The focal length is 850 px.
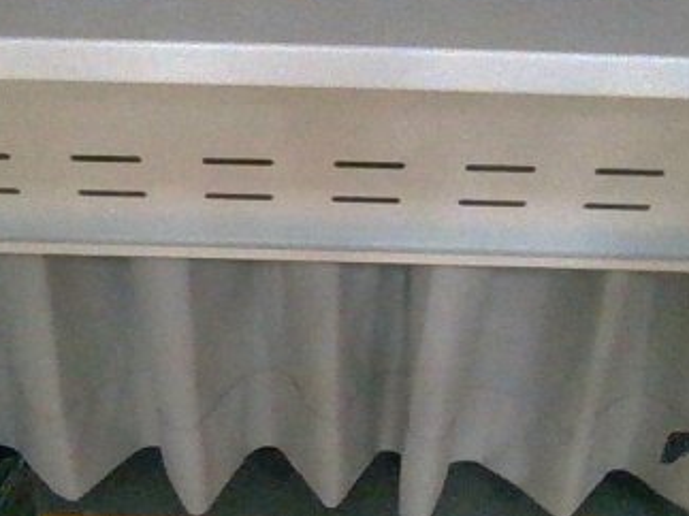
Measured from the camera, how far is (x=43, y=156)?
1.852 ft

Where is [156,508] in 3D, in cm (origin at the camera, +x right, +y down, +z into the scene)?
(-18.7, 24.9, 82.7)

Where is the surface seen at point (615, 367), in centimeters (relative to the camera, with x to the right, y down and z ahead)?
(24.2, 9.9, 77.8)

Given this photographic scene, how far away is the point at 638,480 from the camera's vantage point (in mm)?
848

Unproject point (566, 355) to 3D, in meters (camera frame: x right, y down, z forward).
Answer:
(0.193, 0.085, 0.758)

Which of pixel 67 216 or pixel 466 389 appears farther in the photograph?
pixel 466 389

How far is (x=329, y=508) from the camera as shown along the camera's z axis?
0.835 metres

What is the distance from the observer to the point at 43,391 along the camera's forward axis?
72.6 centimetres

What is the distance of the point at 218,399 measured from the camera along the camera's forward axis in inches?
29.98

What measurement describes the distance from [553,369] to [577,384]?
0.025 meters

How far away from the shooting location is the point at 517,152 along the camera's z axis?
595 mm

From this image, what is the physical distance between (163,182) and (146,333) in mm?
172

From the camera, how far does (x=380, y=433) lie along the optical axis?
816 mm

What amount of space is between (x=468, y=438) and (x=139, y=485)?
1.071ft

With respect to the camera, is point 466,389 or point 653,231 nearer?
point 653,231

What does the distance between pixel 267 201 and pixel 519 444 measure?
38.1cm

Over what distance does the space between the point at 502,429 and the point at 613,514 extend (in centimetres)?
14.3

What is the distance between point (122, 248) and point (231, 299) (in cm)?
14.3

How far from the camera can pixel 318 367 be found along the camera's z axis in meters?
0.736

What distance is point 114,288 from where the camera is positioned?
74.4cm
